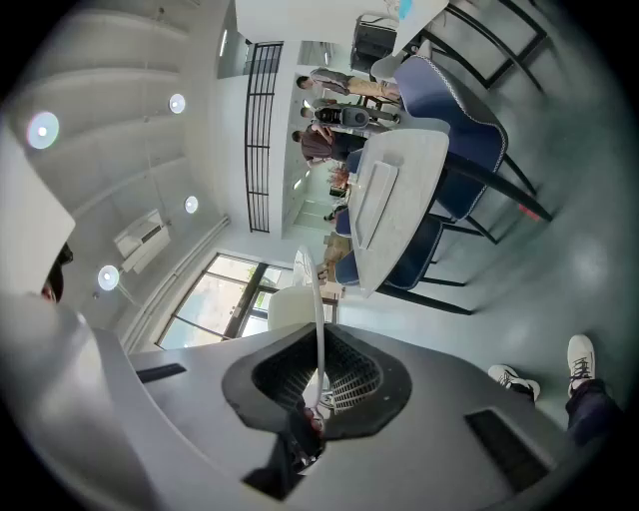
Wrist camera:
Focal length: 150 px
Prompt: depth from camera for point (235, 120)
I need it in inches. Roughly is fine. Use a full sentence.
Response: From the lens, point (235, 120) is about 114 inches away.

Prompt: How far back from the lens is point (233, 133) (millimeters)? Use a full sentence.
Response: Looking through the camera, point (233, 133) is about 3116 millimeters away.

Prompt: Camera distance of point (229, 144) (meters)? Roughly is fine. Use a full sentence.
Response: The camera sees point (229, 144) at a depth of 3.30 meters.

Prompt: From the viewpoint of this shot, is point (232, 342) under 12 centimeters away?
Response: Yes.

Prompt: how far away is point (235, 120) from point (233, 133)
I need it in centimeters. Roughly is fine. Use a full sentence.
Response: Point (235, 120) lies at a distance from point (233, 133) of about 36 centimeters.

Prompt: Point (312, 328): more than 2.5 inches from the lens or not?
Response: Yes.

